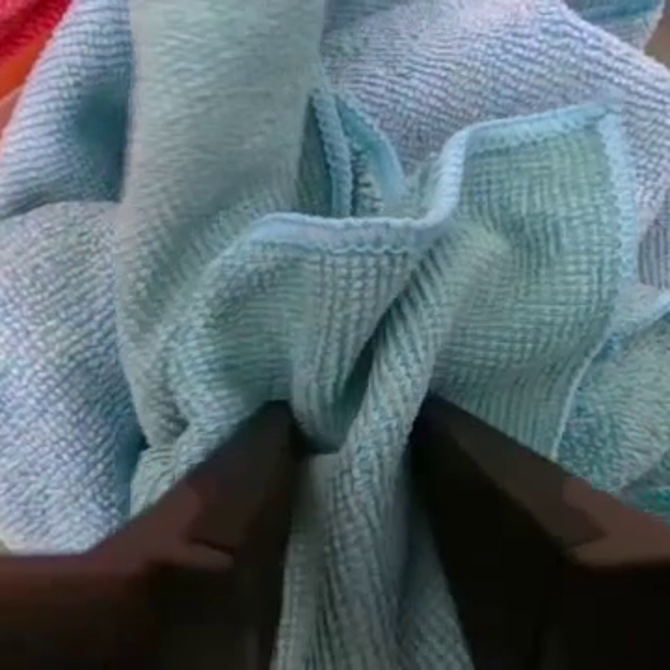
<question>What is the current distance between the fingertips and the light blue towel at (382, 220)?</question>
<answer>1.7 in</answer>
